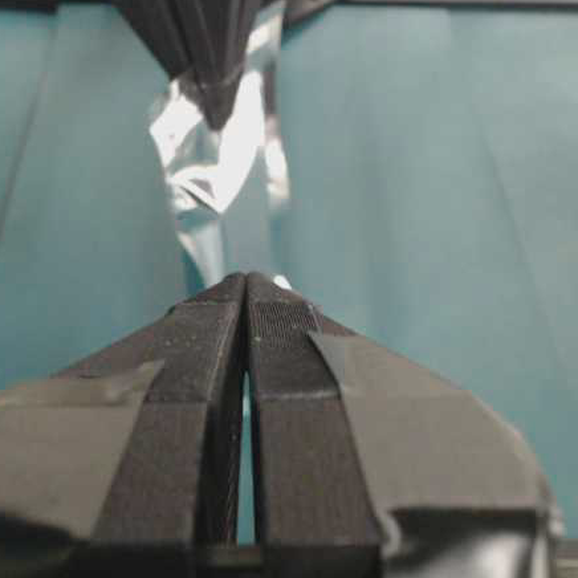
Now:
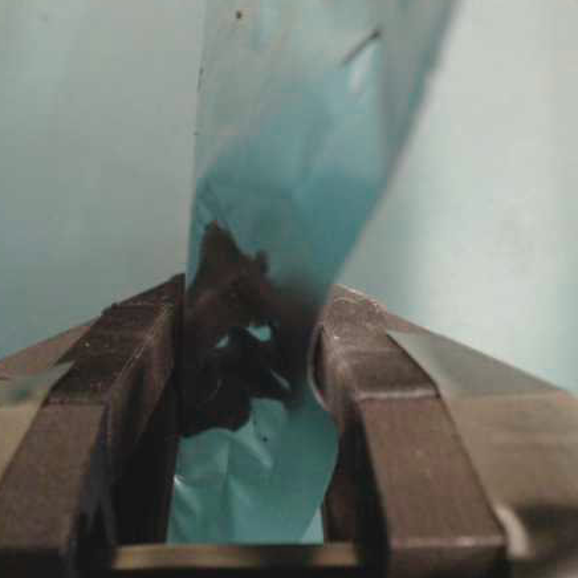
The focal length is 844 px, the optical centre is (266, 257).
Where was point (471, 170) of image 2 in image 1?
[344, 291]
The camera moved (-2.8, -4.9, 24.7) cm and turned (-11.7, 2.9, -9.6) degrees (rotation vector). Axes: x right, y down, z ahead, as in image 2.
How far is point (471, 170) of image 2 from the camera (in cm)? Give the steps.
Match in image 1: (344, 291)
Lens distortion: small
With the camera's turn undone = (344, 291) rotated by (11.7, -2.9, 9.6) degrees = (309, 127)
Shift in x = 309 − 471 = -162 px
Pixels from centre = 309 − 266 = 43 px
Depth = (focal length × move right − pixels from centre × move ahead) / shift = (844 × (-2.8) − 43 × 24.7) / (-162) = (-2363.2 − 1062.1) / (-162) = -3425.3 / (-162) = 21.1 cm
